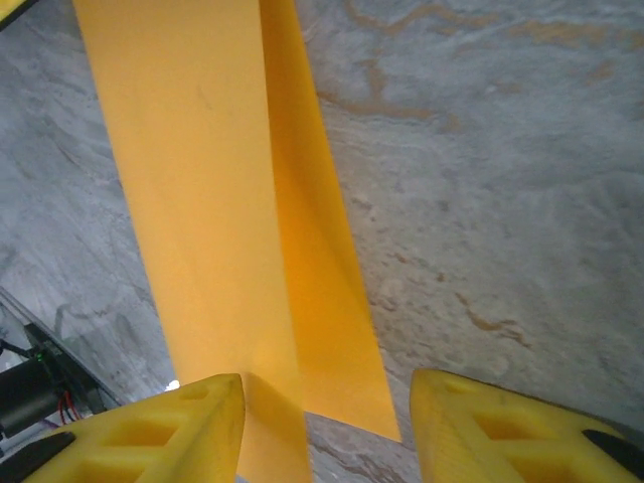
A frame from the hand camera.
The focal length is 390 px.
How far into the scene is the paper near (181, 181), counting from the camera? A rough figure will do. 14 cm.
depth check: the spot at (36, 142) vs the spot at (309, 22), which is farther The spot at (36, 142).
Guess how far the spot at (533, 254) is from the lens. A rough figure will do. 7 cm.
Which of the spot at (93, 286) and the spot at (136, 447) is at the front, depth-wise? The spot at (136, 447).
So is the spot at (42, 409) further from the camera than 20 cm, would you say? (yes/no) Yes.
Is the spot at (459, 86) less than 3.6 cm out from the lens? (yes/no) No.
